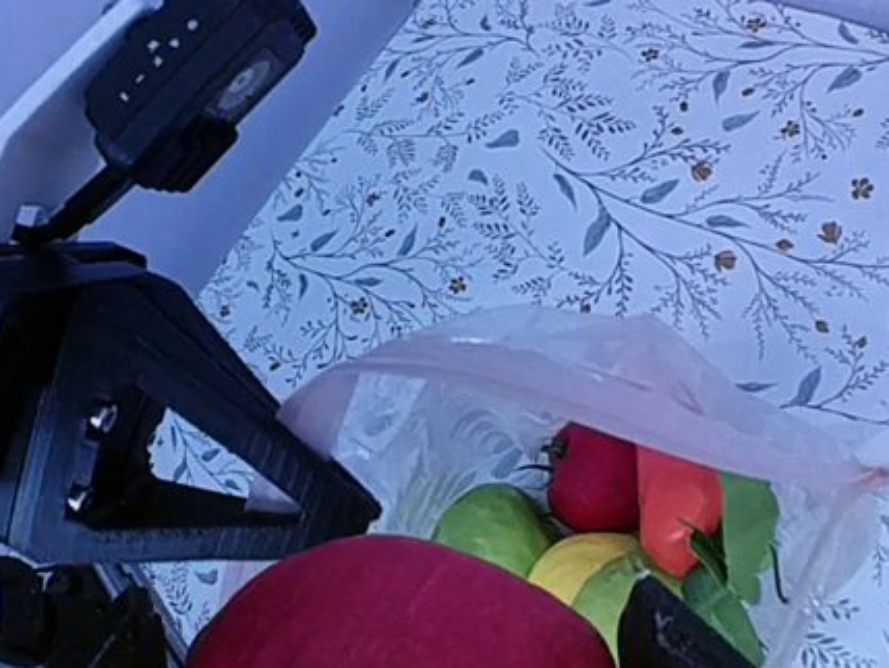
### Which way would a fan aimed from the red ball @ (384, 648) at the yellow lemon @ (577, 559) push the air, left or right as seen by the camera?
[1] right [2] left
[1] right

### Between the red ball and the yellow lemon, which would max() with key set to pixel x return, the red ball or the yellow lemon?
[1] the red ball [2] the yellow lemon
[2] the yellow lemon

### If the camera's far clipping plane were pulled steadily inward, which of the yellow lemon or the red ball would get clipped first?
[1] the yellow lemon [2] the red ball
[1] the yellow lemon

